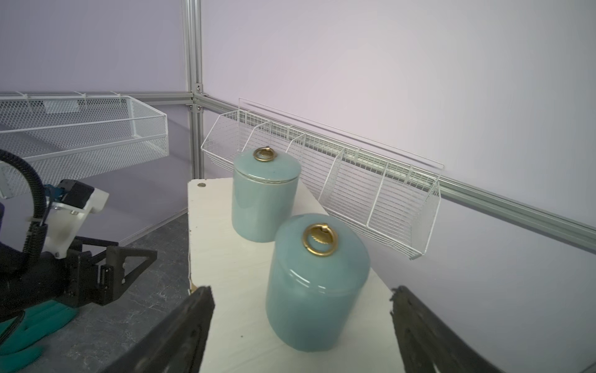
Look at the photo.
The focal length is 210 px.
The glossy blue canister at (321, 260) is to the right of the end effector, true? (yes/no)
Yes
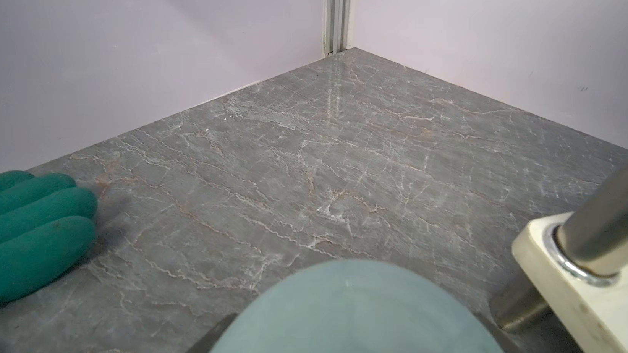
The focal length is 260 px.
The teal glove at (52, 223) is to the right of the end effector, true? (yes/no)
No
